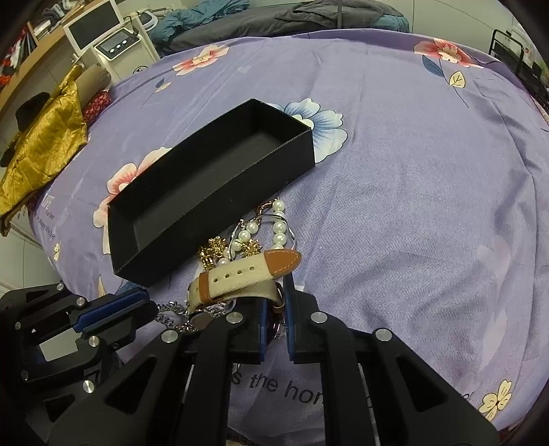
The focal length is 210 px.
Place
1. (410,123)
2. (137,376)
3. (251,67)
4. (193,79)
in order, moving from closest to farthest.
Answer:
(137,376)
(410,123)
(251,67)
(193,79)

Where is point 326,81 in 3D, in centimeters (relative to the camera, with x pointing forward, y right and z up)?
(25.3, 7.8, 20.7)

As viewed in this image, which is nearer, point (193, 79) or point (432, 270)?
point (432, 270)

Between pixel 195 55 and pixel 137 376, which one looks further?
pixel 195 55

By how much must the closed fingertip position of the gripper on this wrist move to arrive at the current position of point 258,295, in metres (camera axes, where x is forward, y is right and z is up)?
(-0.039, -0.008, 0.004)

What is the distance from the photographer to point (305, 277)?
14.1 cm

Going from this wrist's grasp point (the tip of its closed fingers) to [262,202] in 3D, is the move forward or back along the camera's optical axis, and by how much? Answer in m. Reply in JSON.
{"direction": "forward", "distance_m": 0.049}

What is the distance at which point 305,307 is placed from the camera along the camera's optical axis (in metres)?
0.09

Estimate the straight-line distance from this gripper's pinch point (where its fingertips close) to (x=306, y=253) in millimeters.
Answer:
33

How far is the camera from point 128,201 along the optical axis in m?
0.19

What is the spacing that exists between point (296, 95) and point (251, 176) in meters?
0.18

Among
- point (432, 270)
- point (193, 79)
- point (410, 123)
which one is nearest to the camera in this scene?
point (432, 270)

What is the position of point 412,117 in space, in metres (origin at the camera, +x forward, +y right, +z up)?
(0.182, 0.160, 0.121)

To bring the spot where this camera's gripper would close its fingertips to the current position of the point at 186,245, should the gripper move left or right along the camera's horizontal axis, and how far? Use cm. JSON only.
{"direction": "left", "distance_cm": 7.1}

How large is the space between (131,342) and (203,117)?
0.29m

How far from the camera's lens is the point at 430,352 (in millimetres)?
89

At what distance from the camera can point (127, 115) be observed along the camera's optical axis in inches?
14.46

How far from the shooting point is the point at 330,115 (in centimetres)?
21.5

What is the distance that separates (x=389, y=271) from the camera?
125 mm

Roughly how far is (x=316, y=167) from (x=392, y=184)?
0.07 meters

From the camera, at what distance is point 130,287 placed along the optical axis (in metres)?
0.17

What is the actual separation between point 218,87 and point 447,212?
1.251ft

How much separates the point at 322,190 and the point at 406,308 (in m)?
0.11

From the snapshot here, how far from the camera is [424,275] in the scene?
0.377 ft

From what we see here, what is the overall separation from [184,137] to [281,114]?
0.16 m

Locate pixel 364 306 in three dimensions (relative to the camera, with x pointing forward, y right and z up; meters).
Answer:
(0.120, 0.059, -0.055)

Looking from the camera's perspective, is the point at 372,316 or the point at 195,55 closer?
the point at 372,316
